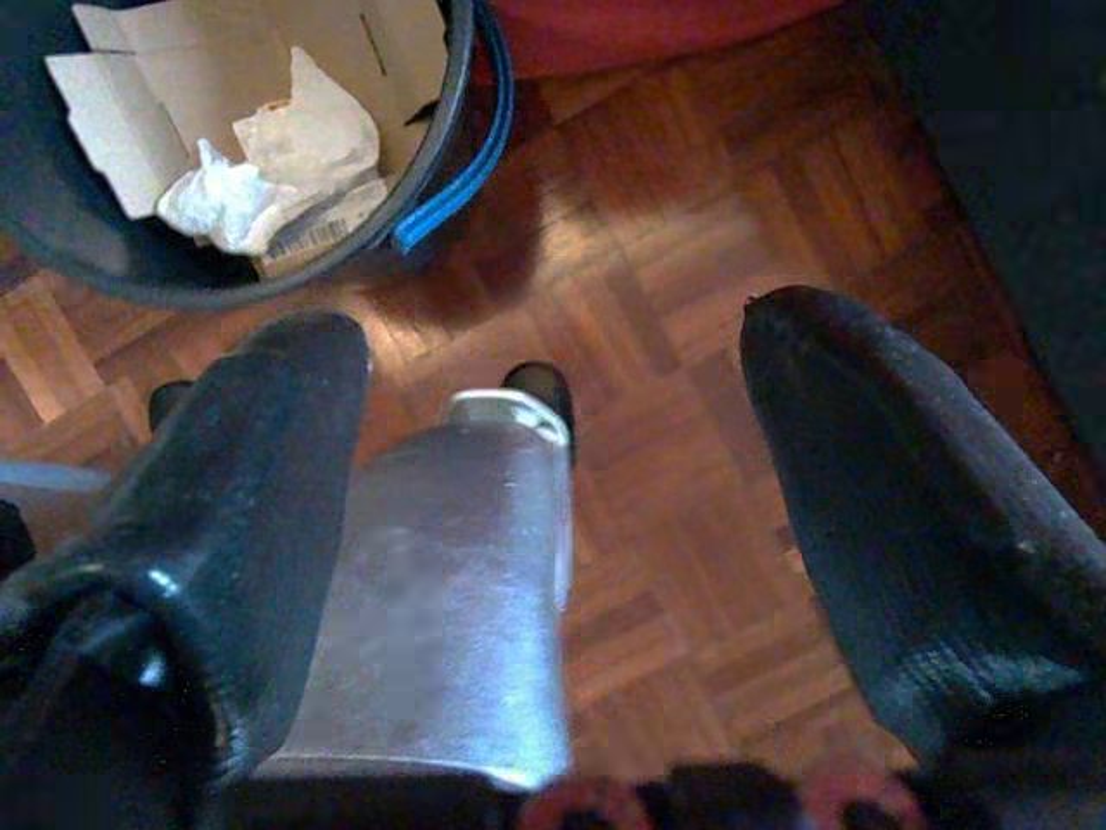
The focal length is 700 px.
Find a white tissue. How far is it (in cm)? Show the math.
Location: (313, 147)
Opposite edges: (216, 245), (358, 103)
Apparent size = √((358 - 216)² + (245 - 103)²) = 201 px
Physical size ≈ 13.1 cm
Distance from the camera = focal length · physical size / apparent size = 700 · 13.1 / 201 = 45.6 cm
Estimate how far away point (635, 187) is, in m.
0.604
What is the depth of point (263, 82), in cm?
47.5
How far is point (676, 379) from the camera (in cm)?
62.4
